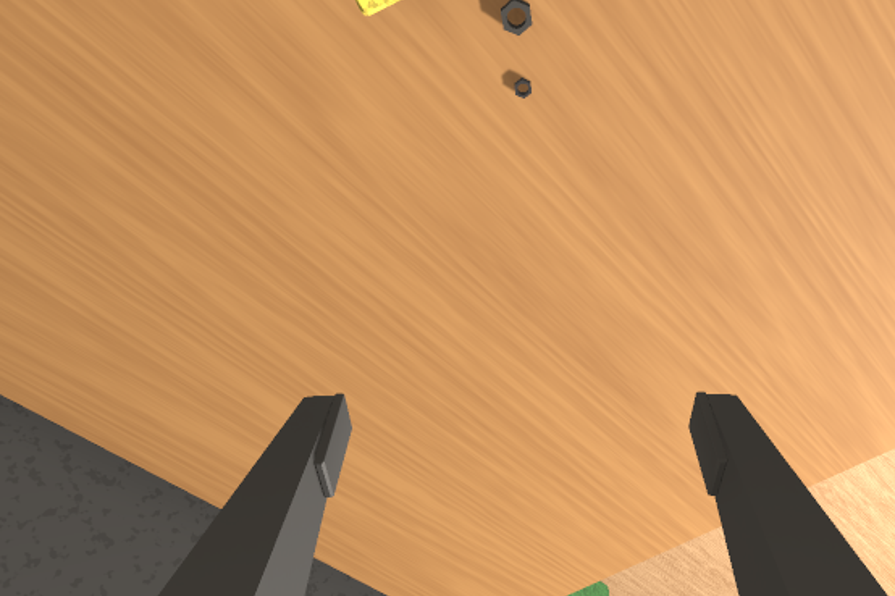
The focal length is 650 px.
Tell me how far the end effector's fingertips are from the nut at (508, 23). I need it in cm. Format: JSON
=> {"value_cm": 28.4}
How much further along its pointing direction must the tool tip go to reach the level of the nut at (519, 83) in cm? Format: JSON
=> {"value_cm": 28.6}
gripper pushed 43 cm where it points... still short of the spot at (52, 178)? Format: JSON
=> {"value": false}
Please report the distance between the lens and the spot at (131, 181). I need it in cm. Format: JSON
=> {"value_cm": 42.6}
